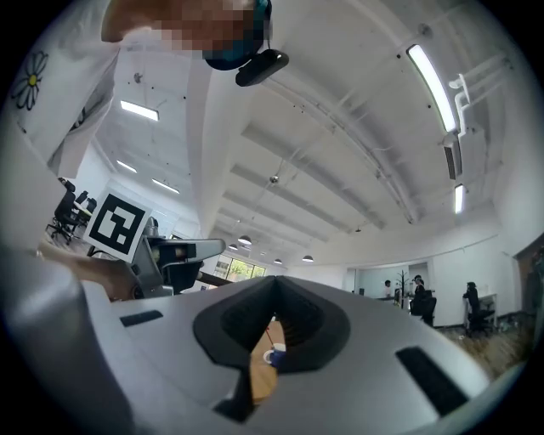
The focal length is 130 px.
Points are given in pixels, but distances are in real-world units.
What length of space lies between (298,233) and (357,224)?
2804 mm

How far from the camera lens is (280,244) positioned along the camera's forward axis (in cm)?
751.6

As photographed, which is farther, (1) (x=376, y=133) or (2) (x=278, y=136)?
(2) (x=278, y=136)

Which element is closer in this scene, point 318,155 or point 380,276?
point 318,155

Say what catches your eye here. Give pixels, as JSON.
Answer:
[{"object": "table", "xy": [259, 378]}, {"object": "cup", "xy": [274, 356]}]

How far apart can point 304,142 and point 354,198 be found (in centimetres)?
229.8

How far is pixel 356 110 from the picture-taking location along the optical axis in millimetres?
1480

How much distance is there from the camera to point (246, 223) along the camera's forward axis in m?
6.51

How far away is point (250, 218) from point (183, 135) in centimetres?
440.8

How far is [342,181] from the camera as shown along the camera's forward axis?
3074 millimetres

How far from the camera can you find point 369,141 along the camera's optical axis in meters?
1.82

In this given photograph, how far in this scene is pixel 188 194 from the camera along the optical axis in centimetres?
501.9

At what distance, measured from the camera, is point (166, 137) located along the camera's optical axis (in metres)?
2.87

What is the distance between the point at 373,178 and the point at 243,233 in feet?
21.78

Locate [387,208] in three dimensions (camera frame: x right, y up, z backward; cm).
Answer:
(364.9, 19.8, -337.7)

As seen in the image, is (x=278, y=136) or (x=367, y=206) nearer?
(x=278, y=136)

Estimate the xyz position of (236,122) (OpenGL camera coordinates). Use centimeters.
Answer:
(-67.9, 165.4, -197.0)

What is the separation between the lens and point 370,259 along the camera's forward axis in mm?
4305
